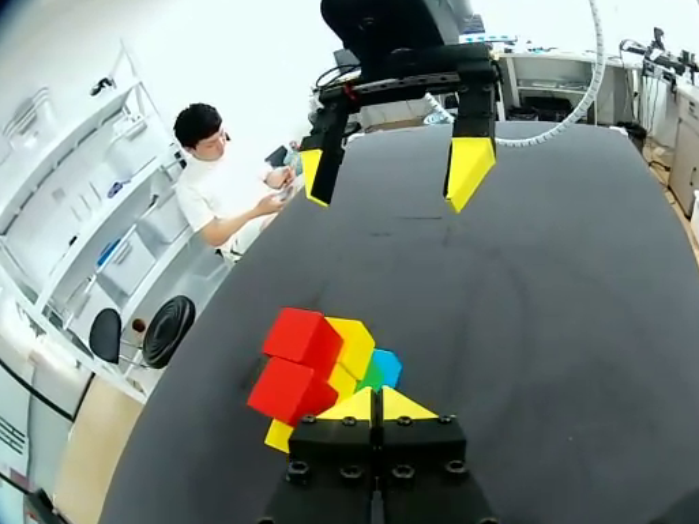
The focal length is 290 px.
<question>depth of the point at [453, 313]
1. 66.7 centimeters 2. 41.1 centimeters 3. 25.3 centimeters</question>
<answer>3.</answer>
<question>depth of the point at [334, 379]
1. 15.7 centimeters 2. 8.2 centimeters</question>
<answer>1.</answer>
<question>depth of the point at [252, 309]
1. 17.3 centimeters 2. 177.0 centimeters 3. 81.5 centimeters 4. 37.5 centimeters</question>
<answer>4.</answer>
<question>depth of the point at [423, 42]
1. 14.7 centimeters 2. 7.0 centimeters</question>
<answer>1.</answer>
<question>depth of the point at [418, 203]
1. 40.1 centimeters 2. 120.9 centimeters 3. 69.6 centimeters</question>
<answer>1.</answer>
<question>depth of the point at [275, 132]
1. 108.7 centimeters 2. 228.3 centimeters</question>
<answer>2.</answer>
